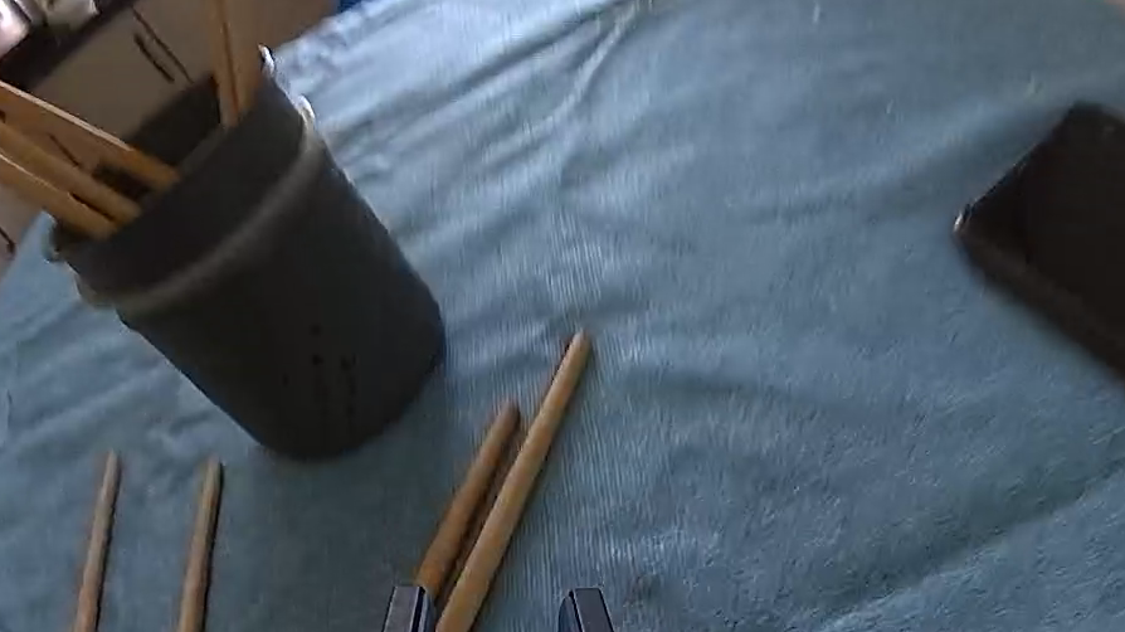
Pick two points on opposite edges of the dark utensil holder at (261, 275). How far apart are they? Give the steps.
Actual span: about 6.9 cm
Edge pixels: (172, 362), (355, 193)
Span in pixels = sqrt((355 - 172)^2 + (362 - 193)^2) = 249 px
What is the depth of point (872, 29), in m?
0.240
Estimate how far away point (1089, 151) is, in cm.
15.7
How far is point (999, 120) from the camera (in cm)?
18.9
